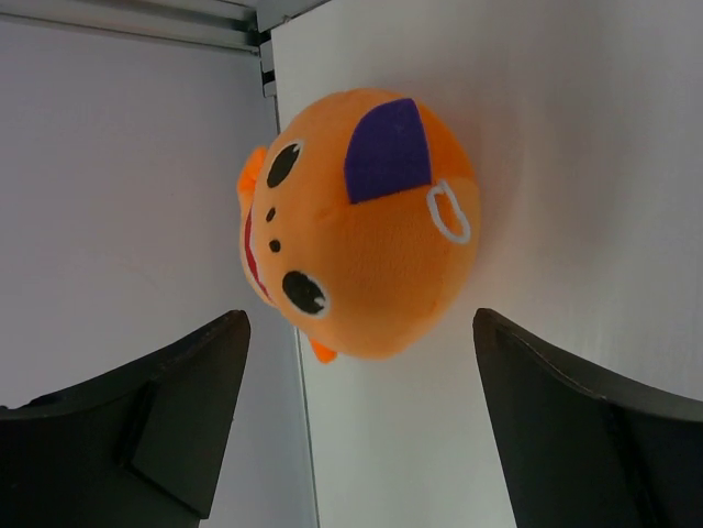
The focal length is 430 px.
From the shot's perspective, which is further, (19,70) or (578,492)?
(19,70)

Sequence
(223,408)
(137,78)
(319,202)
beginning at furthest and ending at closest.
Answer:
(137,78)
(319,202)
(223,408)

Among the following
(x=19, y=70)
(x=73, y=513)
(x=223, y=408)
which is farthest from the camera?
(x=19, y=70)

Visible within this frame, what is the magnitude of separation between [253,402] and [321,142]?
12.73 inches

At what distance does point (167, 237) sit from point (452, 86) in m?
0.244

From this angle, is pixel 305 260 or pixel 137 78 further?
pixel 137 78

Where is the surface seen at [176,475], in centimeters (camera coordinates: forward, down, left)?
(9.2, 4.6, 3.9)

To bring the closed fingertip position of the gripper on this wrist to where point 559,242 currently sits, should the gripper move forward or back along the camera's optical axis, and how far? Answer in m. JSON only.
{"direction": "forward", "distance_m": 0.028}

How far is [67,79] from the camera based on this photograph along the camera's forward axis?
278 millimetres

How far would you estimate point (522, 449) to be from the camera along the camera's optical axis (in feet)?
0.339

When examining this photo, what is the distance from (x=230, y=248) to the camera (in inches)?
14.65

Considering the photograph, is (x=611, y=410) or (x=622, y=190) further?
(x=622, y=190)

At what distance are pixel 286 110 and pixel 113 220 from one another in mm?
148

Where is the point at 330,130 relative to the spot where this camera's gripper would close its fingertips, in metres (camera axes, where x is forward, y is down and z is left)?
(0.002, -0.066, 0.010)

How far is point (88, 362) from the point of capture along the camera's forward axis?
0.308 metres

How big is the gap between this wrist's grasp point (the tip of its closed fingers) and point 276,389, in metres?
0.299

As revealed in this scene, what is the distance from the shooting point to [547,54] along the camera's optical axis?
0.546 feet

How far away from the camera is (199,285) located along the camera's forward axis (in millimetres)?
358

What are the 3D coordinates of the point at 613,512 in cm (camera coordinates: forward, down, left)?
(7.0, 4.1, -4.2)

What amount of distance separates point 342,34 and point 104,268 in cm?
22.9

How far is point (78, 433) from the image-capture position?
0.201 ft

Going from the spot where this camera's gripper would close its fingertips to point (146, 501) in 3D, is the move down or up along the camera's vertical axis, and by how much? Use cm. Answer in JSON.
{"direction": "down", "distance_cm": 2.6}

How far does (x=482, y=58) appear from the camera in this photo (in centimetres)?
18.6

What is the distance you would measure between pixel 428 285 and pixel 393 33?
0.479 feet

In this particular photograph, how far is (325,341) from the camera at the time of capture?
6.34 inches

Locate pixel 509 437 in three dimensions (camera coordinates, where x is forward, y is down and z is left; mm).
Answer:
(113, 46, -40)

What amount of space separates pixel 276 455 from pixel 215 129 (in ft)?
1.034
